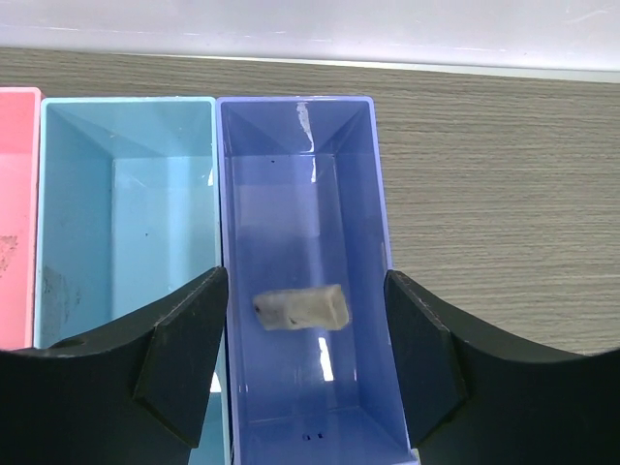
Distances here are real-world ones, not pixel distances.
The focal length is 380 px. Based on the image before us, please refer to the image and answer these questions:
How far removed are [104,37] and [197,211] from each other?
132mm

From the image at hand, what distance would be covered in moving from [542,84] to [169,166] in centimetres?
27.4

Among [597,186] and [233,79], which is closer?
[233,79]

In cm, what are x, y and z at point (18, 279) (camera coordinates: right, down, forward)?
(-16.6, 2.7, 21.3)

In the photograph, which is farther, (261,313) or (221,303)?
(261,313)

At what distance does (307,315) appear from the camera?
0.205m

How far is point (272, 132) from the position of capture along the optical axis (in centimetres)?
21.0

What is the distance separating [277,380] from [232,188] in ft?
0.390

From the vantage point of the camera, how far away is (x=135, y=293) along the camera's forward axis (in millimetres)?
221

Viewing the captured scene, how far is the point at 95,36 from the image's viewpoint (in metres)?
0.244

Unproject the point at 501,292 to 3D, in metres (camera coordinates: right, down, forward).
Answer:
(0.126, 0.040, 0.250)

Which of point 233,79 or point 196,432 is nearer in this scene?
point 196,432

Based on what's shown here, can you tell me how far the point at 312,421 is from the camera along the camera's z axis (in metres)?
0.213

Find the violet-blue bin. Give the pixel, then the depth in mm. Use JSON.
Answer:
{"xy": [291, 136], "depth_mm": 217}

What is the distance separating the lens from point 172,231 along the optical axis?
22.9 centimetres

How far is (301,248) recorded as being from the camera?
0.777 feet

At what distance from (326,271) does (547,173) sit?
0.175 meters

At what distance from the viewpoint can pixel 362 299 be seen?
0.691ft
